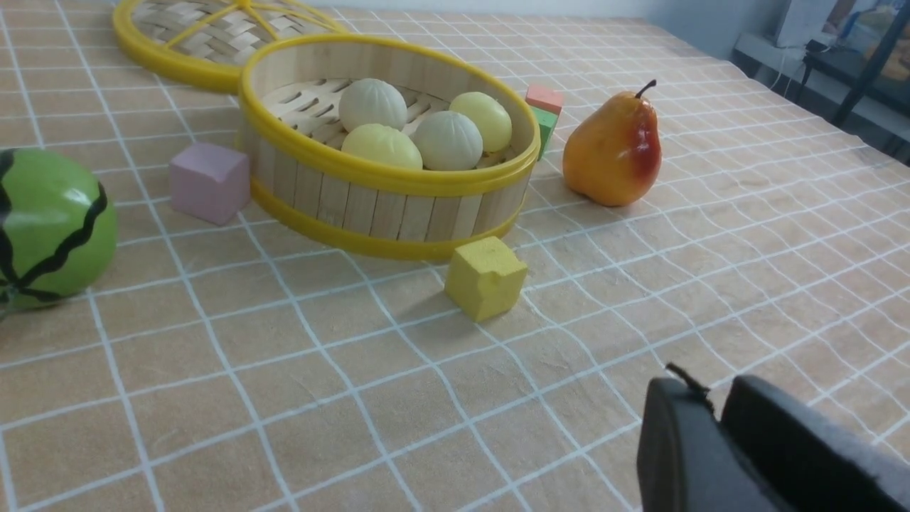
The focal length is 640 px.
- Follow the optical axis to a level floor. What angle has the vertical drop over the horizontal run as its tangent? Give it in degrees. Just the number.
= 34
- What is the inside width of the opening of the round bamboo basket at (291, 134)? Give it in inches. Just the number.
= 8.6
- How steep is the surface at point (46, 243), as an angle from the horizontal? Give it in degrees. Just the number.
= 70
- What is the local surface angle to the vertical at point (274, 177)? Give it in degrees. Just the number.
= 1
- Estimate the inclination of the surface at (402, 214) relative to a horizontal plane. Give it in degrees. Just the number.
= 89
